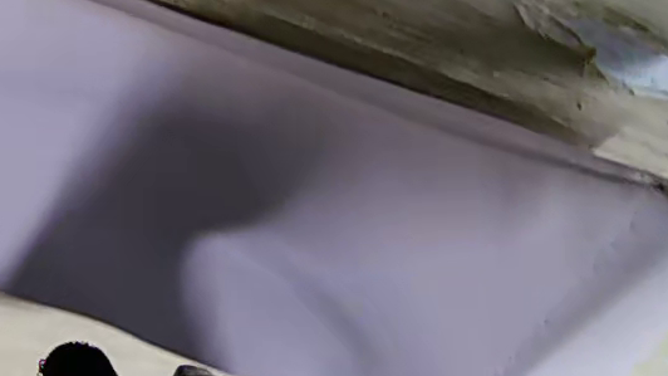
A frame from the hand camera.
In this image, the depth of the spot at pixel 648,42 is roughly 0.11 meters.
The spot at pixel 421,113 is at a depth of 0.11 meters.
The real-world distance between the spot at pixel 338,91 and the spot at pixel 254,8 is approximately 0.02 meters.
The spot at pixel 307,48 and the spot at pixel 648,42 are 0.05 meters apart.
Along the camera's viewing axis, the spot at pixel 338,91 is 0.10 meters out.
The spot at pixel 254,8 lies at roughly 0.09 meters from the camera.
